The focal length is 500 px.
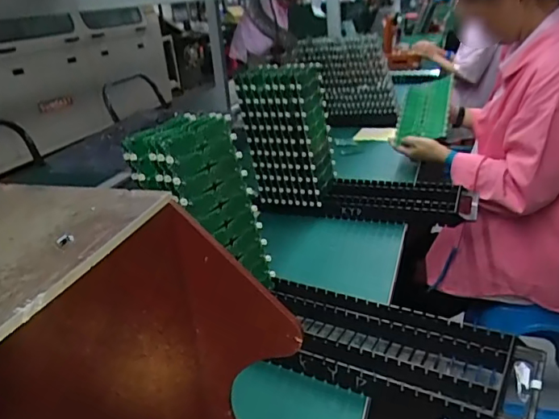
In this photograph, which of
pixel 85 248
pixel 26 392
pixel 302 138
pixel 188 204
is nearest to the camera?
pixel 85 248

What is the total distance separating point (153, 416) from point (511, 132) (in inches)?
34.37

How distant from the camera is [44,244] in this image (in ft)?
0.973

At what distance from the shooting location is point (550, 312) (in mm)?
1150

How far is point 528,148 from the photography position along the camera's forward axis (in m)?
0.982

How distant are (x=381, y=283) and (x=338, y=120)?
0.796 m

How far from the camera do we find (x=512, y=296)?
113.5 centimetres

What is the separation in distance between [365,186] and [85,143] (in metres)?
1.022

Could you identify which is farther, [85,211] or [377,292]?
[377,292]

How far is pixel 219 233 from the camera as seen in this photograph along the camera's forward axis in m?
0.648

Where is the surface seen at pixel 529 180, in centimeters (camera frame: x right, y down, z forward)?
(47.5, -5.6, 95.7)

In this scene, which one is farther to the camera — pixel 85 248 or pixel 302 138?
pixel 302 138

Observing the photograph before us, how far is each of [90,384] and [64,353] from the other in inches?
1.48

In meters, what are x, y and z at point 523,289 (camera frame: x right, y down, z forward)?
(0.540, 0.178, 1.117)

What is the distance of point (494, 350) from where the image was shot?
1.875 ft

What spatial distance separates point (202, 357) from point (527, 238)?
0.923 meters

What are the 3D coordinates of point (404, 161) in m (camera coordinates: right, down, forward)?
(0.294, -0.113, 1.186)

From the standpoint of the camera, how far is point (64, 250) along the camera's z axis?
0.289 meters

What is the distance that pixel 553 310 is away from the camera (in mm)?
1132

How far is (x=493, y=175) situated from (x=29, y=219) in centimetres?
94.4

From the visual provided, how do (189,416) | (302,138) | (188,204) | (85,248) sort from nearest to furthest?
(85,248), (189,416), (188,204), (302,138)

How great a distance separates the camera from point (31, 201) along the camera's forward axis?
0.359m

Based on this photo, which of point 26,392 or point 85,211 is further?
point 26,392
